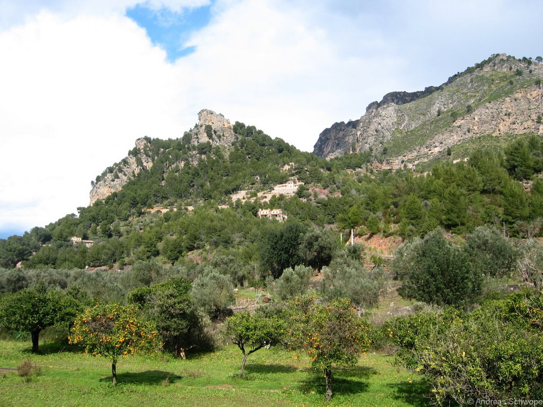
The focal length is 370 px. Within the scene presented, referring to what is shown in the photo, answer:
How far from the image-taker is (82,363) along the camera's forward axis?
21797mm

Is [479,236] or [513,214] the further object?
[513,214]

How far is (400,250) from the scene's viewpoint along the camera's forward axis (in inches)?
1709

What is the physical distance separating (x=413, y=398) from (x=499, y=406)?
6239 mm

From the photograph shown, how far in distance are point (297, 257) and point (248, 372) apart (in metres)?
31.4

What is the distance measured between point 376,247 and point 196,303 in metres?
32.1

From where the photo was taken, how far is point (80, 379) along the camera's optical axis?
17234mm

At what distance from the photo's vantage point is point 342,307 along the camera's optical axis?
14.9m

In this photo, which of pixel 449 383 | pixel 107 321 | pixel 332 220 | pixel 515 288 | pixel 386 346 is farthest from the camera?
pixel 332 220

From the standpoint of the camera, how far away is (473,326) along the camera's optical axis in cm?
1113

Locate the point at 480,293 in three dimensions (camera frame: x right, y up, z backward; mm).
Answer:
(16010, -6879, -28359)

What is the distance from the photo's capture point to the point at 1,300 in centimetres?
2712

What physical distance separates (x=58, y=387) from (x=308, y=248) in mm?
38125

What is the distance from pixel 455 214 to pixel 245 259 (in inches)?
1268

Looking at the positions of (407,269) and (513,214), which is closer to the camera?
(407,269)

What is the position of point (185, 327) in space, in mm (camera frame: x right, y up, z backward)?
(-5977, -8589, -25703)

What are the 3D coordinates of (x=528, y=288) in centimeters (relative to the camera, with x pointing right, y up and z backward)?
(1555, -512, -2242)

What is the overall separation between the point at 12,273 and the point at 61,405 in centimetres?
4199

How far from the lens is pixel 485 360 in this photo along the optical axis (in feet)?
31.4

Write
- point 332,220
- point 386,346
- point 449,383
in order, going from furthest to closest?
point 332,220
point 386,346
point 449,383

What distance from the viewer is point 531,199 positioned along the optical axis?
48.6 meters

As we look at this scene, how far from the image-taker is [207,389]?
53.3 ft

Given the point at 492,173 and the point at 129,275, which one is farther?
the point at 492,173
